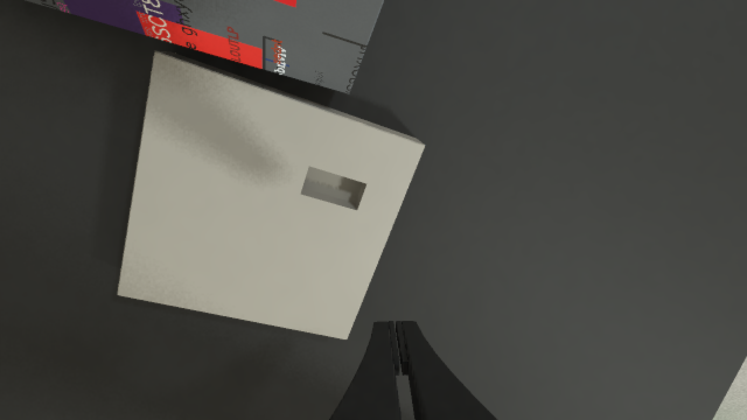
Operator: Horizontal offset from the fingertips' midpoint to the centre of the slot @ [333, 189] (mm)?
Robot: about 39 mm
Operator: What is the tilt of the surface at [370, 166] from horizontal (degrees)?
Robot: about 0°
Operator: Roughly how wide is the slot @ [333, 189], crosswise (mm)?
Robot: about 13 mm
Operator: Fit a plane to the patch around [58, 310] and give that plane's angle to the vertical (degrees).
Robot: about 90°
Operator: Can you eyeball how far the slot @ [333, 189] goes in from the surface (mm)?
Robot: about 10 mm
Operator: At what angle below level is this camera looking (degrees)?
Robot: about 67°
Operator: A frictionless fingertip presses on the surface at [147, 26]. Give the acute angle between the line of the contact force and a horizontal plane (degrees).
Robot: about 39°
